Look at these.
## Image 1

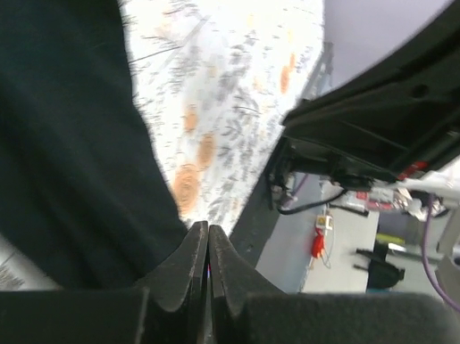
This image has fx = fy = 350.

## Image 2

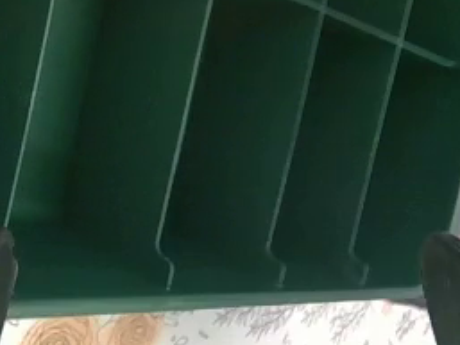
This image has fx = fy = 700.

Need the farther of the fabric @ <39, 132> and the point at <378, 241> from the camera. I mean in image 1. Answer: The point at <378, 241>.
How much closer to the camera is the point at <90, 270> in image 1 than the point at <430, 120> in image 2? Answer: 21.4 centimeters.
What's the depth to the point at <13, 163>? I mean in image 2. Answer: About 21.0 centimeters.
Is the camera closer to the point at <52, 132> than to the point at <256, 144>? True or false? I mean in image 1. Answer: True.
